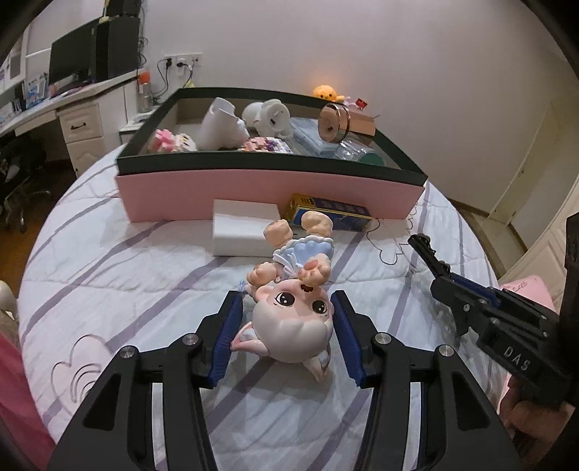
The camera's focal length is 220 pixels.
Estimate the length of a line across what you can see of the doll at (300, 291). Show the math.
Physical size ≈ 4.2 cm
Edges: (247, 280), (329, 298)
Size in pixels = √((329 − 247)² + (298 − 280)²) = 84 px
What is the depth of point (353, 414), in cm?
9.3
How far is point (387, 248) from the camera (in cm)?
19.1
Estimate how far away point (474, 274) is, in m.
0.190
